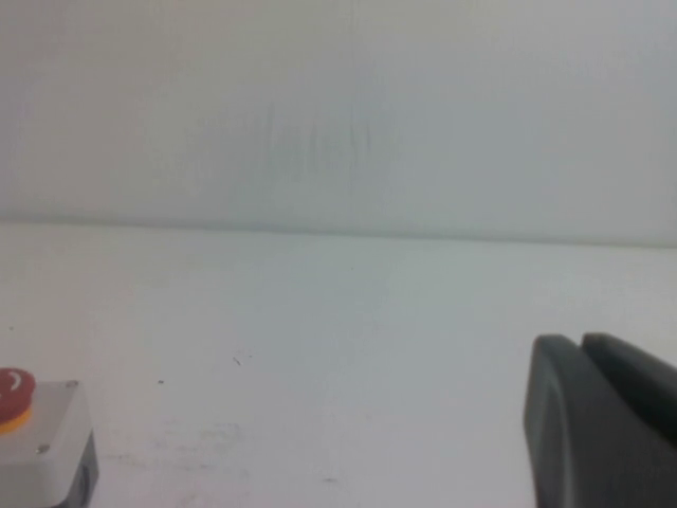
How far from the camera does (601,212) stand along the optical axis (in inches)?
26.07

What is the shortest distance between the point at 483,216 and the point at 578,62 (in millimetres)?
169

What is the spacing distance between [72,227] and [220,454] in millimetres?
434

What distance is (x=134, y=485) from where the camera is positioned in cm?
37.3

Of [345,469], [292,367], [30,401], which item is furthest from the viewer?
[292,367]

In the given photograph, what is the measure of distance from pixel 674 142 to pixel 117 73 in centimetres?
54.3

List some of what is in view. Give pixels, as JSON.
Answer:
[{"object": "red mushroom stop button", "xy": [13, 386]}]

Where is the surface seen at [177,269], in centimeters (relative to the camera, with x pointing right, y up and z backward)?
(-15.1, -0.8, -63.3)

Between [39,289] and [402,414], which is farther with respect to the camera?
[39,289]

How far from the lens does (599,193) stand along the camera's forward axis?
0.654 metres

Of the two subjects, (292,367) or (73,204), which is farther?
(73,204)

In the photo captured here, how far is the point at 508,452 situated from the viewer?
1.279 feet

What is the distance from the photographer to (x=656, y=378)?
0.090 m

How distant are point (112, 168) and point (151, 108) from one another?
0.254 feet

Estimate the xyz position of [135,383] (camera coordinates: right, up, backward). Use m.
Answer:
(-0.139, -0.088, -0.461)

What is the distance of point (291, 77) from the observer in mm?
612

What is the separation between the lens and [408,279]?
61.0 centimetres

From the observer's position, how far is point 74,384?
1.148 ft
